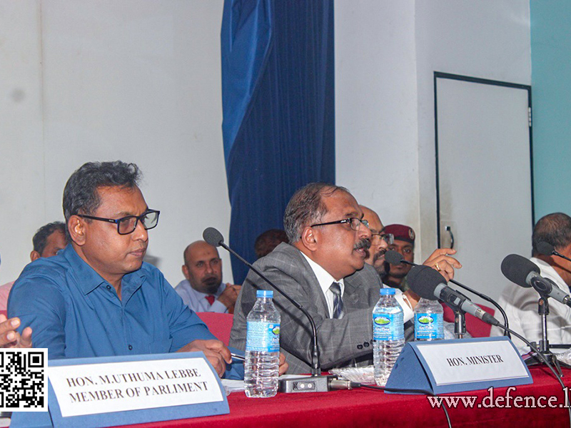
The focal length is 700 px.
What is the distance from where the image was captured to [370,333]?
7.14 ft

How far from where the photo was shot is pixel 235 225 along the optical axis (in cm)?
439

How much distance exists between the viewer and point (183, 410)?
50.9 inches

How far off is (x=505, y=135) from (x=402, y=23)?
1204 millimetres

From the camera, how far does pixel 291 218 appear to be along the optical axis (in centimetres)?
271

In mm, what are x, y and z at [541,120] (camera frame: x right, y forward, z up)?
(1985, 5438, 723)

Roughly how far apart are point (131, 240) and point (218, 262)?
2.62 metres

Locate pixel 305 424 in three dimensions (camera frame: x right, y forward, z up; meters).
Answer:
(0.04, 1.34, -0.40)

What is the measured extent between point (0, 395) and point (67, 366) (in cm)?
13

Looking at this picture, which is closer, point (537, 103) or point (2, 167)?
point (2, 167)

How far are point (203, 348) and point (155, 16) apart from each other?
3135 mm

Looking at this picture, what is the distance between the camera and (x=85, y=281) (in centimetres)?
211

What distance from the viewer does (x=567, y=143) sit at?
529cm

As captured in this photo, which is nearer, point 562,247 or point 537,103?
point 562,247

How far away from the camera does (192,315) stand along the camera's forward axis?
2.37 meters

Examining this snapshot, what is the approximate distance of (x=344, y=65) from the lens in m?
5.05

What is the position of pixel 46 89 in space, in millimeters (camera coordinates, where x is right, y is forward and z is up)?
(-1459, 4260, 759)

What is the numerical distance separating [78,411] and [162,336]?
1.05 meters

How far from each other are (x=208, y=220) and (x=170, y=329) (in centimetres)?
247

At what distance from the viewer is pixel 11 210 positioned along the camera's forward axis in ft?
13.6

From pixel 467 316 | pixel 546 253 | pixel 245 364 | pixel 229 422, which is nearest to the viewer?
pixel 229 422

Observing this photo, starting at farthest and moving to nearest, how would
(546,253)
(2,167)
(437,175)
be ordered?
(437,175) > (2,167) > (546,253)

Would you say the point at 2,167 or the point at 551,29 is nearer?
the point at 2,167
